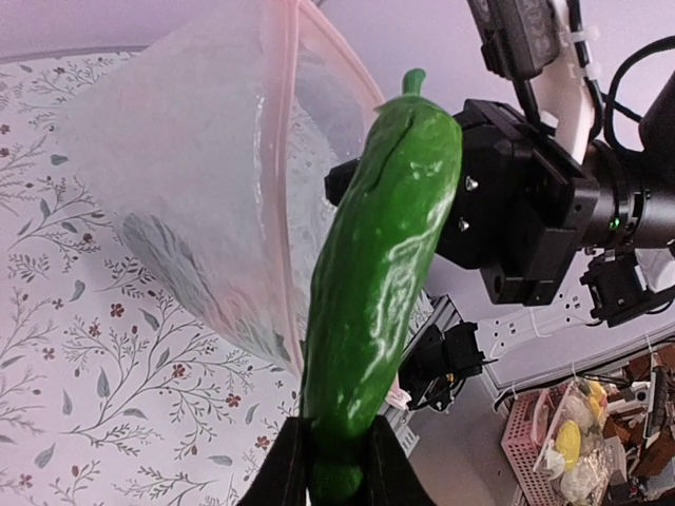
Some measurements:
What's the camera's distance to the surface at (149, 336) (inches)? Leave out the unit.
14
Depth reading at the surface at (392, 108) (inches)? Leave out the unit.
3
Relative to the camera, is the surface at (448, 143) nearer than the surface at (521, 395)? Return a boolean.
true
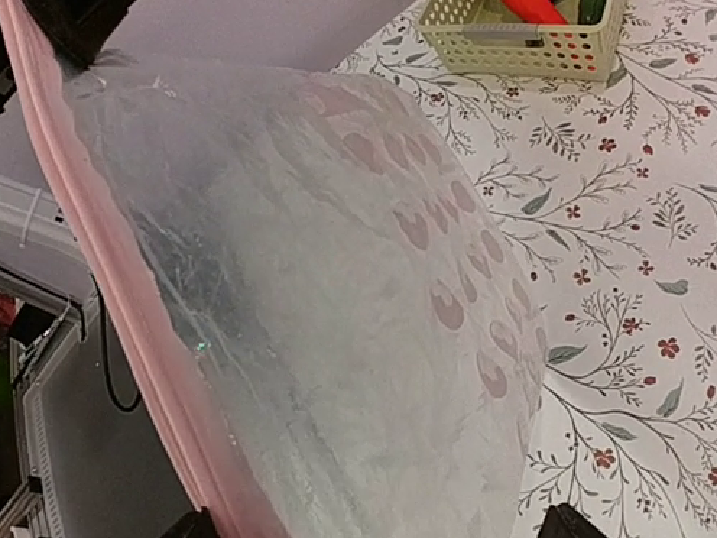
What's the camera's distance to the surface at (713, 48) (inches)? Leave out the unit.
15
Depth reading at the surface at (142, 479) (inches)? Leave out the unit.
21
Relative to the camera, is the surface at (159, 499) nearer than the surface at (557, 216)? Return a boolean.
false
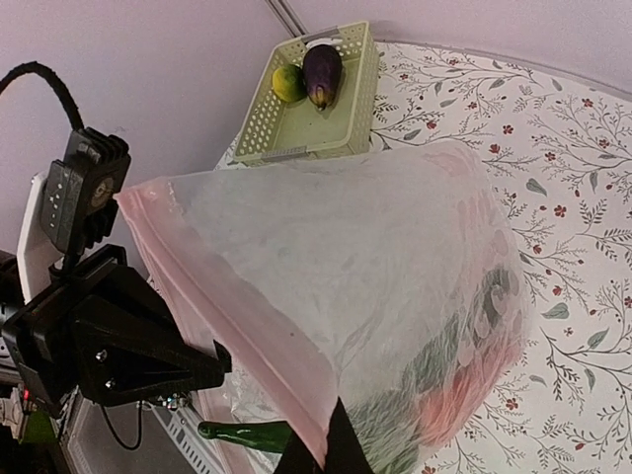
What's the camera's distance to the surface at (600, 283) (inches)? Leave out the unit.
11
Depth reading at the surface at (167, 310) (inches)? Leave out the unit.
6
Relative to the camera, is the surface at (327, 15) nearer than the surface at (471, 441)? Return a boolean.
false
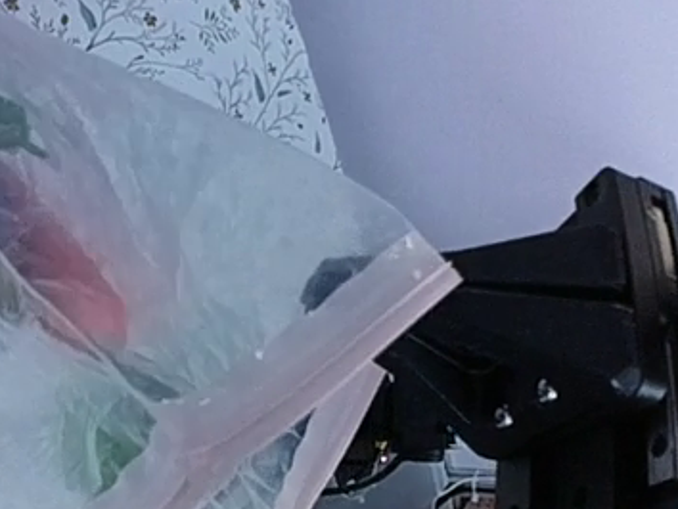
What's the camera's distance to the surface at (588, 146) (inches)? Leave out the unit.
26
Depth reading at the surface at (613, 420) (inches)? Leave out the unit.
6
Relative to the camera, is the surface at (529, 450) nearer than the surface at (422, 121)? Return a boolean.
true
